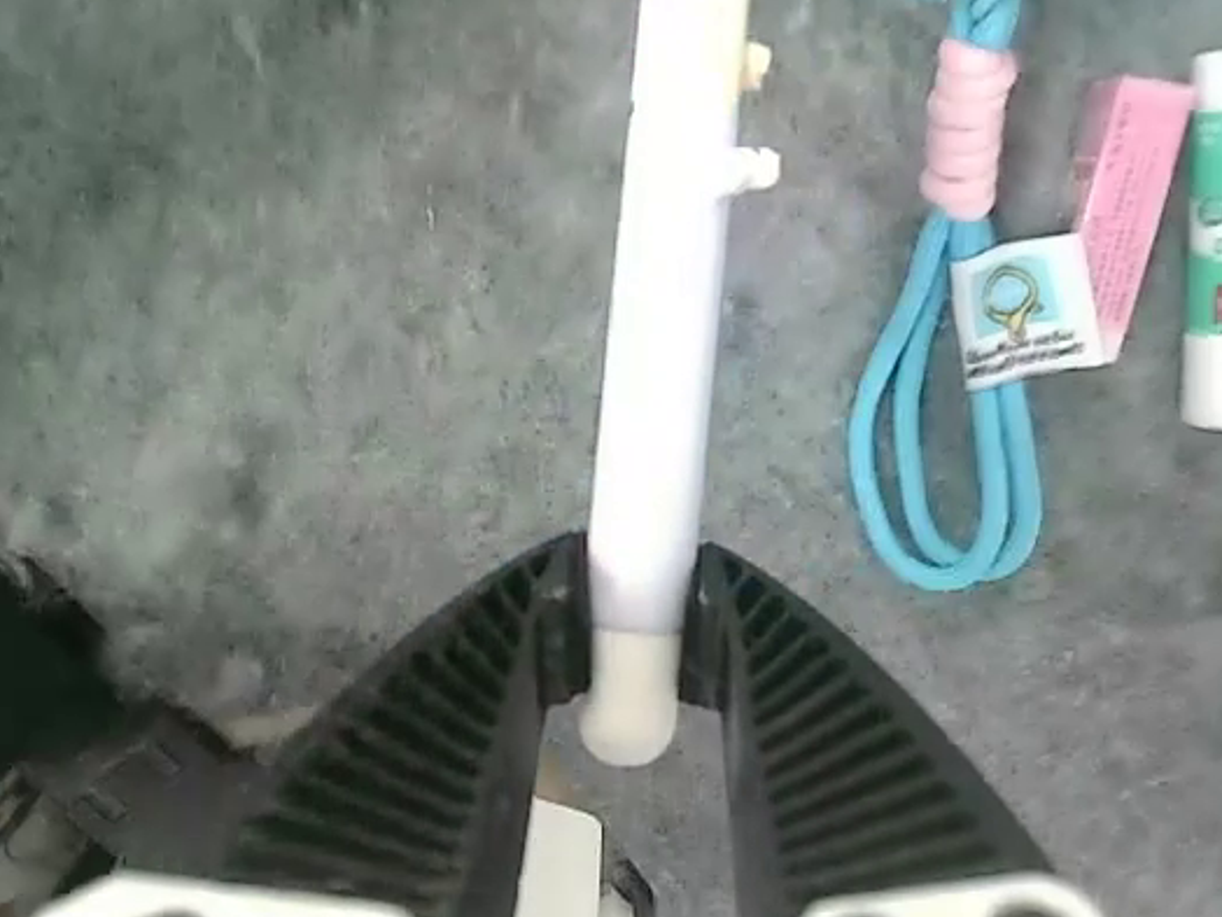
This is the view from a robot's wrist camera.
**Scanning this image right to left, as in Arabic, would you reach the pink eraser @ [1134, 127] before or after the centre? Answer in JSON.**
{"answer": "before"}

**If paint floods the photo upward from the bottom, does the small tag @ [1020, 297] stay clear of it longer than the pink eraser @ [1134, 127]? Answer in JSON.**
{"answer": "no"}

**If this photo were flipped left to right, which half would the pink eraser @ [1134, 127] appear in, left or right? Answer in JSON.**
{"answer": "left"}

